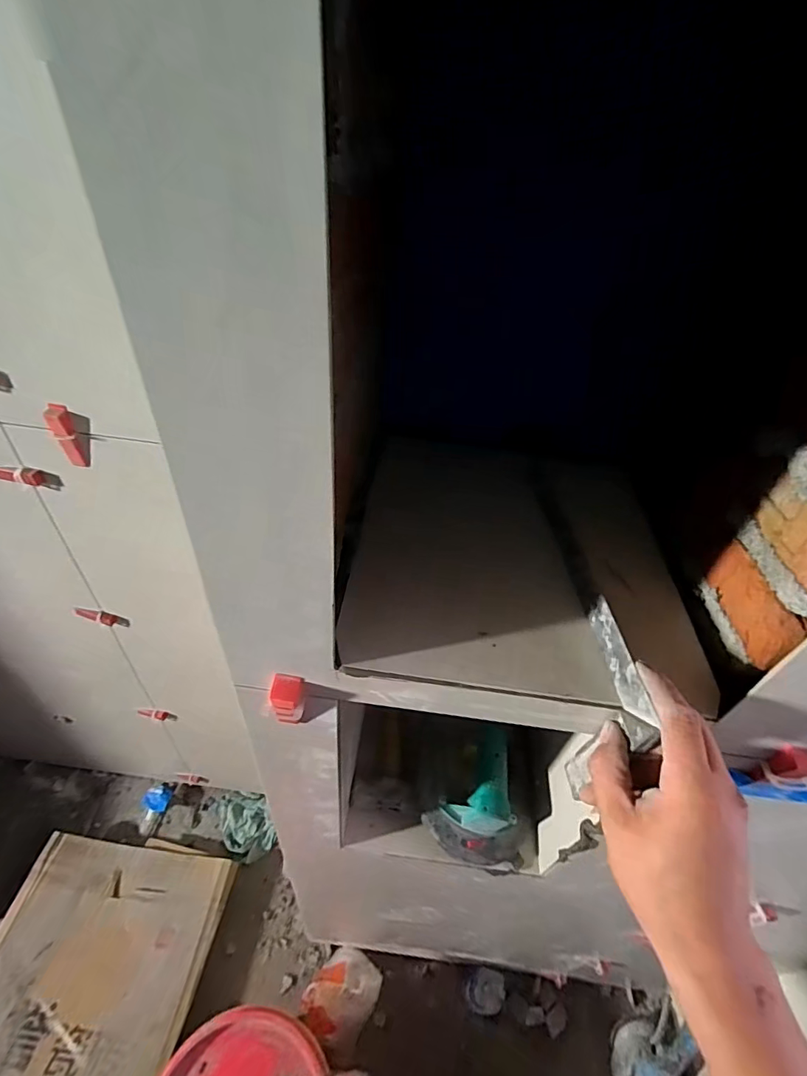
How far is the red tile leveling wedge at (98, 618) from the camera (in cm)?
83.5
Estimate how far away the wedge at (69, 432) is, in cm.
58.6
